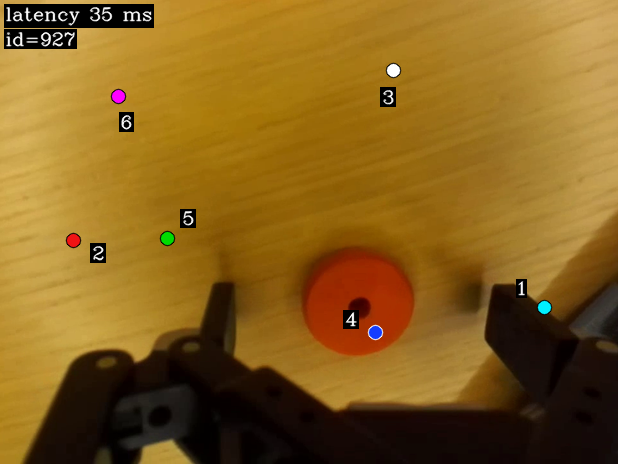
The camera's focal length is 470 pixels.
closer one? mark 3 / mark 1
mark 3
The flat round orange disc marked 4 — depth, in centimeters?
around 15.8 centimetres
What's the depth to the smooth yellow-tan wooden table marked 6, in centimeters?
around 13.9 centimetres
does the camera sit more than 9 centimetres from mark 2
yes
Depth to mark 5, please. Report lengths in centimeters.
around 15.3 centimetres
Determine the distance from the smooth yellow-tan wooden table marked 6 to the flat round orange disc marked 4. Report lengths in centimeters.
around 11.0 centimetres
